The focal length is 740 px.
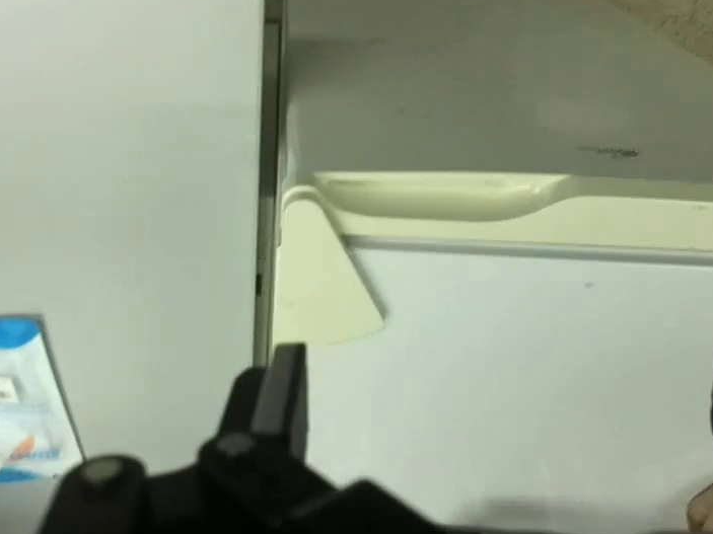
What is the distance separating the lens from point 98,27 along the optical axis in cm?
54.3

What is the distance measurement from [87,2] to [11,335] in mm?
316

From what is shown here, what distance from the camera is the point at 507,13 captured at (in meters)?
0.980

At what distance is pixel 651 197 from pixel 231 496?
445 mm

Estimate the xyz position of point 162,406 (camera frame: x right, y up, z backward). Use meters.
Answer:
(-0.191, -0.138, -0.734)

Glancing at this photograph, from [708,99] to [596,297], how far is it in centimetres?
31.6

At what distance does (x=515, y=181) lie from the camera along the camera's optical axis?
49.7cm

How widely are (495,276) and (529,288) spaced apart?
0.028 meters

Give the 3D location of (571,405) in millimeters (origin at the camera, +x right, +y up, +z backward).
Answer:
(168, -109, -575)

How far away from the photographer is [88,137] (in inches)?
23.06

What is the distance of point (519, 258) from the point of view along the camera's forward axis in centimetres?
49.8

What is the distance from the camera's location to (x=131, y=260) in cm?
64.7

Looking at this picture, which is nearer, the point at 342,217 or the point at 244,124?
the point at 342,217

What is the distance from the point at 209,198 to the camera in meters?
0.618

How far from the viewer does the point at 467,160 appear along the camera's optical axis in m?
0.510

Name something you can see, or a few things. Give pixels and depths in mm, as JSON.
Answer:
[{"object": "white mini fridge", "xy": [634, 348], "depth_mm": 546}]

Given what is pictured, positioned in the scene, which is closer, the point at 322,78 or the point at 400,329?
the point at 400,329
